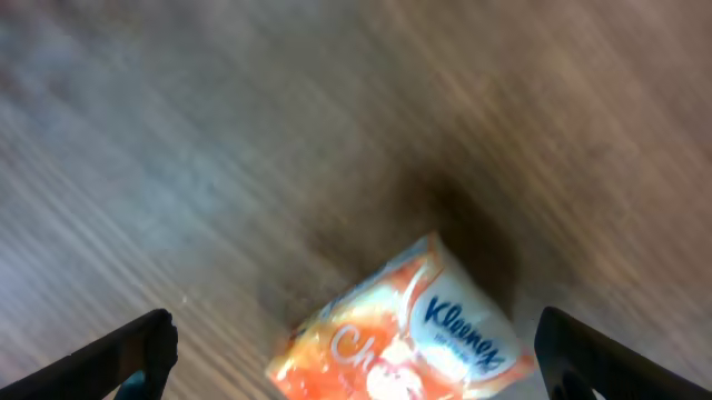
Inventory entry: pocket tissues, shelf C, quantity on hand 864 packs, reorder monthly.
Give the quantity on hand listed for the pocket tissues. 864 packs
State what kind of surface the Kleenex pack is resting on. The Kleenex pack is on a brown, wood-like surface.
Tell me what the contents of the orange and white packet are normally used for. Wiping or blowing the nose
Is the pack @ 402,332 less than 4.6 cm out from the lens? No
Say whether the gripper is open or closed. The gripper is open.
